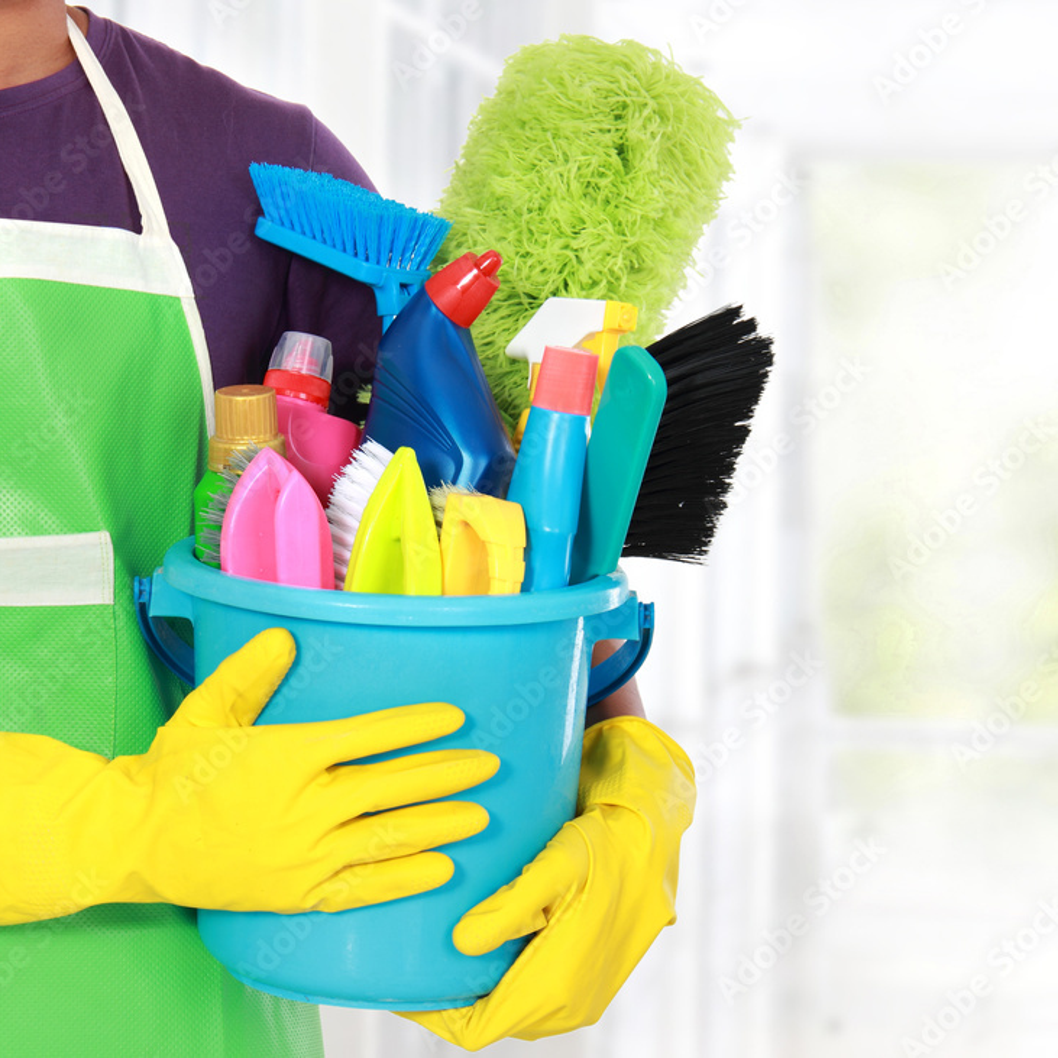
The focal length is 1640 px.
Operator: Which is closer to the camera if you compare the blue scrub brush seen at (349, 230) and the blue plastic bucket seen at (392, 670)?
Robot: Closer: the blue plastic bucket
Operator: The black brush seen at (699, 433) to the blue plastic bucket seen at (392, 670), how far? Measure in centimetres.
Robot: About 25.2 centimetres.
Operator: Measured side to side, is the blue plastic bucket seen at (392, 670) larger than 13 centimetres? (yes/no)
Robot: yes
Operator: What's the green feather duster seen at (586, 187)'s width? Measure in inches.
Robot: roughly 6.1 inches
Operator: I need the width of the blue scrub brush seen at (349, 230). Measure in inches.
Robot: Looks like 2.1 inches.
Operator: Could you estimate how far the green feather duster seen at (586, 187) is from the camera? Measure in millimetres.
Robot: 992 millimetres or so.
